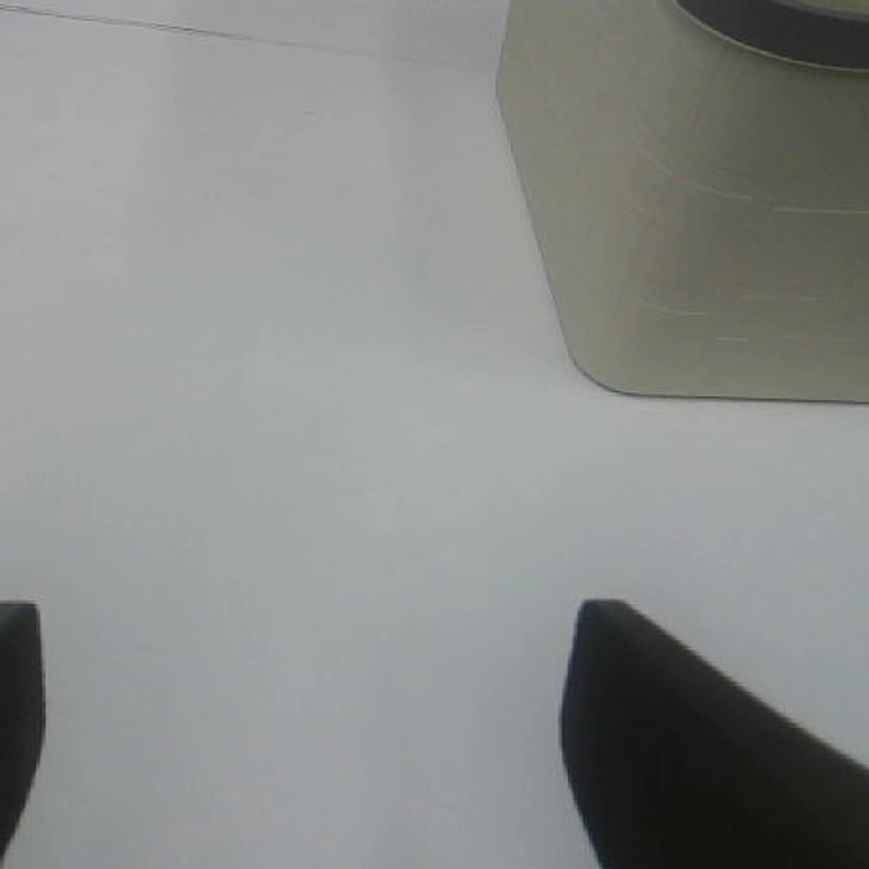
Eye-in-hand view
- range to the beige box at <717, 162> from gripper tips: 31.6 cm.
